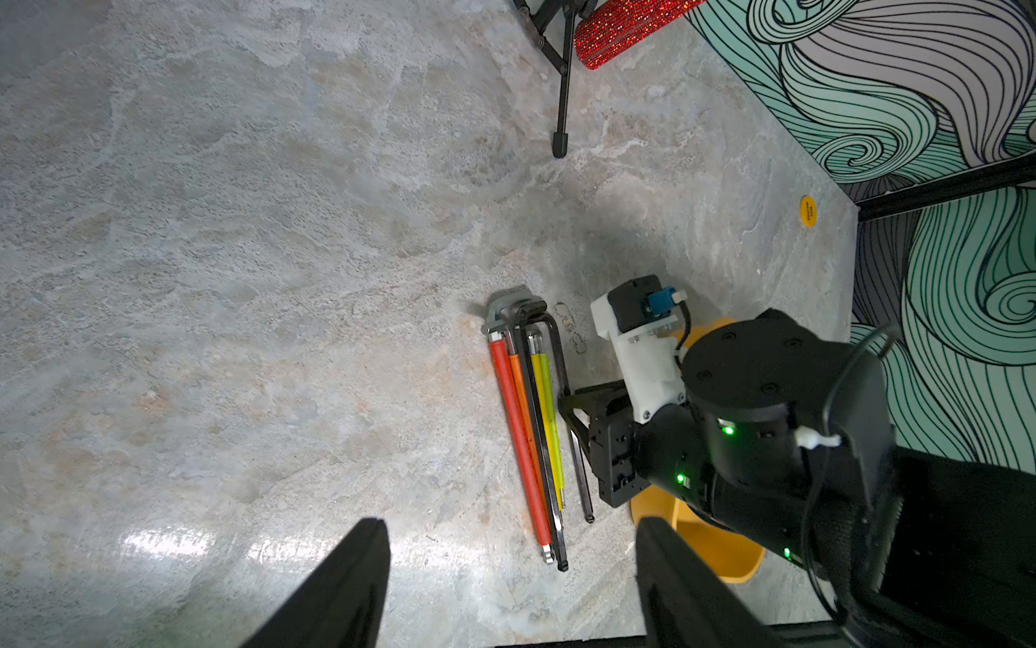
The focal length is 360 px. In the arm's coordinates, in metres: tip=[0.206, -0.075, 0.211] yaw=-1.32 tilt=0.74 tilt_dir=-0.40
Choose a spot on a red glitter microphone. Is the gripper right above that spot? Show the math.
Red glitter microphone: at (624, 21)
Where the gripper would land: (380, 423)
Error right in the image: about 0.165 m
Error up in the image: about 0.306 m
Image right, in the arm's axes = (cos(yaw), sin(yaw)) = (cos(-1.32), sin(-1.32)) = (0.248, -0.969)
Image up, in the arm's axes = (-sin(yaw), cos(yaw)) = (0.969, 0.248)
Move = error right * image right + error up * image up = 0.165 * (0.248, -0.969) + 0.306 * (0.969, 0.248) = (0.337, -0.084) m
New position = tip + move = (0.206, -0.075) + (0.337, -0.084) = (0.543, -0.159) m
Length of the move = sqrt(0.337^2 + (-0.084)^2) = 0.347 m
Lined up (within 0.02 m)? 0.347 >= 0.02, so no
